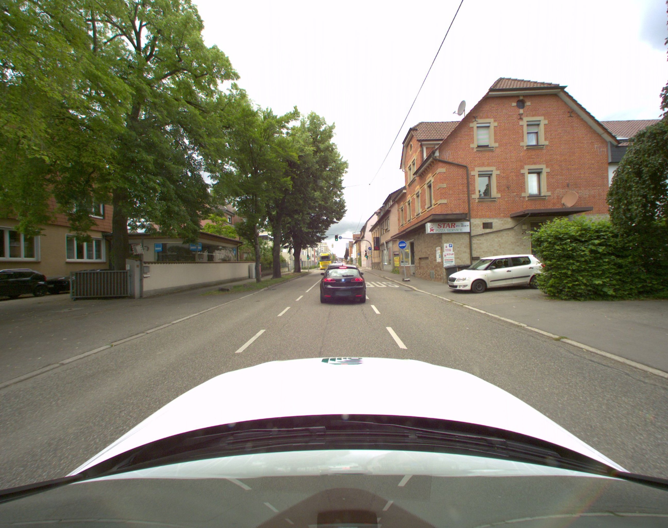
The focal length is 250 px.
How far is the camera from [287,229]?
32.7m

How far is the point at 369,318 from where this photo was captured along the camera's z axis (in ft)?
22.5

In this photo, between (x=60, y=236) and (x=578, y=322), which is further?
(x=60, y=236)

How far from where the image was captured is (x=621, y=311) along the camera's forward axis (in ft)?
20.1

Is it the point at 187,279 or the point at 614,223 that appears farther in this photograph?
the point at 187,279

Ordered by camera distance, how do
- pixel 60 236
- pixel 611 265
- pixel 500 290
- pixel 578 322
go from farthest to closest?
pixel 60 236 → pixel 500 290 → pixel 611 265 → pixel 578 322

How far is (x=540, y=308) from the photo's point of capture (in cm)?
698

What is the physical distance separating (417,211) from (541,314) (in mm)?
14283

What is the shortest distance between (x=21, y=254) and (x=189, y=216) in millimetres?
11336

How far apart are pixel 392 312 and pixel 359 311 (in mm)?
990

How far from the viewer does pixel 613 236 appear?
789 centimetres

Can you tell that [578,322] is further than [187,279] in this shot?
No

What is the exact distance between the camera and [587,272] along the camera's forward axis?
25.1 ft

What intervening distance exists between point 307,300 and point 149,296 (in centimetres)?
869

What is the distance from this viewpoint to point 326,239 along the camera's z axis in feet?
114

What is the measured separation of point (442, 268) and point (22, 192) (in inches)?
820

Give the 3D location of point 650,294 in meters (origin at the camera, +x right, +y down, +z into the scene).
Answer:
(9.55, 0.96, 7.65)

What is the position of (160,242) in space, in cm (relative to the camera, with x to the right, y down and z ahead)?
(-1500, -163, 2098)

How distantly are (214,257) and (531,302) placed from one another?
29.7 m

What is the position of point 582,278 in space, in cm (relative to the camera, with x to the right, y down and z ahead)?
(746, 49, 766)

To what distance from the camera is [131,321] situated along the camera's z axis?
755 centimetres

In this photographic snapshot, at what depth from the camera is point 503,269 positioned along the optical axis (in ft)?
34.5

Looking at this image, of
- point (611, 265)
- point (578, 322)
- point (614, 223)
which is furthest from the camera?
point (611, 265)
